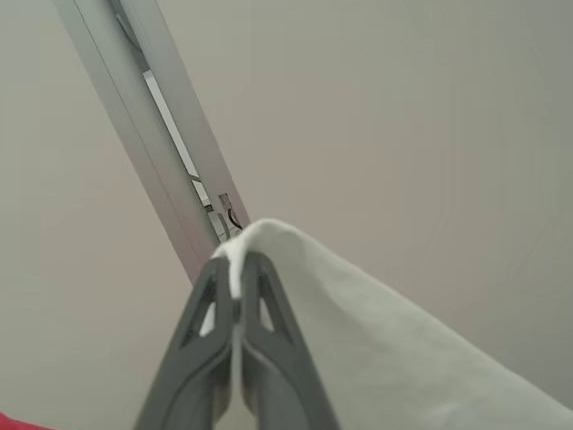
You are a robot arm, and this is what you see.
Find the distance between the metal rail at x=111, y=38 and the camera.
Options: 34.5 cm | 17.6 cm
34.5 cm
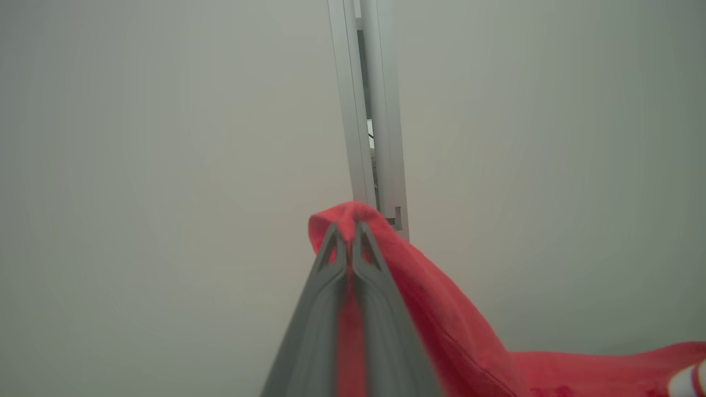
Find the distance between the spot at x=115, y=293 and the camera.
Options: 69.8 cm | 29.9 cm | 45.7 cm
29.9 cm
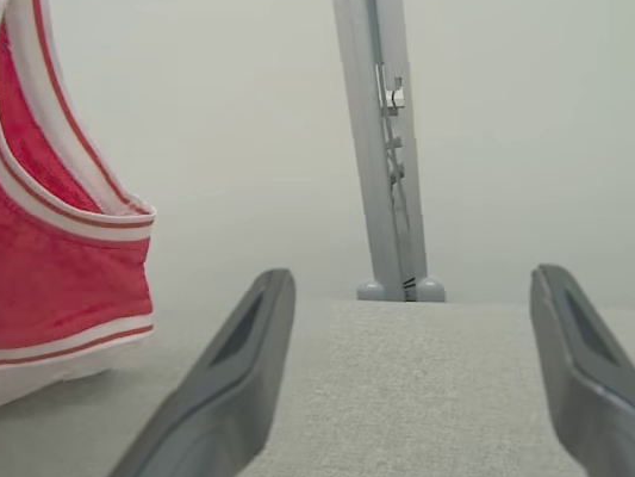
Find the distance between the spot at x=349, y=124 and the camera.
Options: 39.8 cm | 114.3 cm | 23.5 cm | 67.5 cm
67.5 cm
